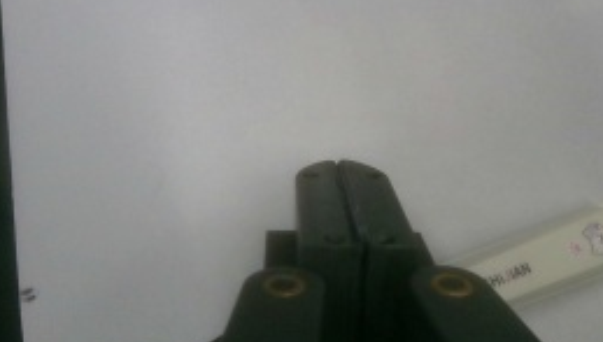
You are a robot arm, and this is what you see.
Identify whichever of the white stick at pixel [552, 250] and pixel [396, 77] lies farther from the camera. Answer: pixel [396, 77]
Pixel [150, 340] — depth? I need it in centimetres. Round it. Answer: Approximately 11 cm.
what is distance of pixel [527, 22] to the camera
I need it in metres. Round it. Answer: The camera is 0.14 m from pixel [527, 22].
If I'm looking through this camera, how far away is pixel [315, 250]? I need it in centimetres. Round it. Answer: About 7 cm from the camera.
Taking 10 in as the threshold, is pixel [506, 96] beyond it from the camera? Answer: No.
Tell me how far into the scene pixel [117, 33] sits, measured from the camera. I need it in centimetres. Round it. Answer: I'd estimate 13 cm.
